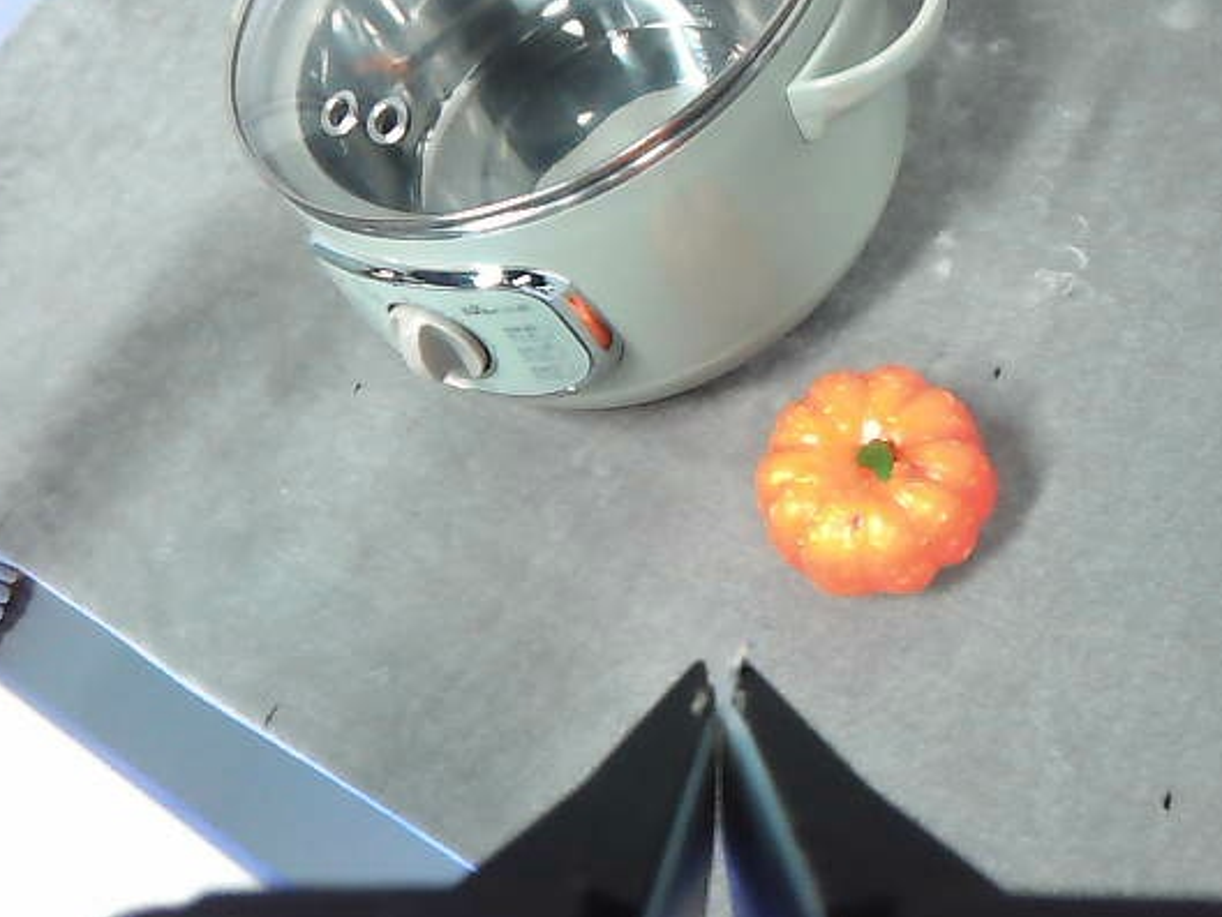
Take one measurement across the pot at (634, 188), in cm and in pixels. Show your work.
True span ≈ 23.7 cm
Opposite edges: (262, 173), (897, 173)
Span in the image = 897 - 262 = 635 px
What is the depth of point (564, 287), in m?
0.35
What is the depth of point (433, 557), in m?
0.45
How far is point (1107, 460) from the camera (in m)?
0.38
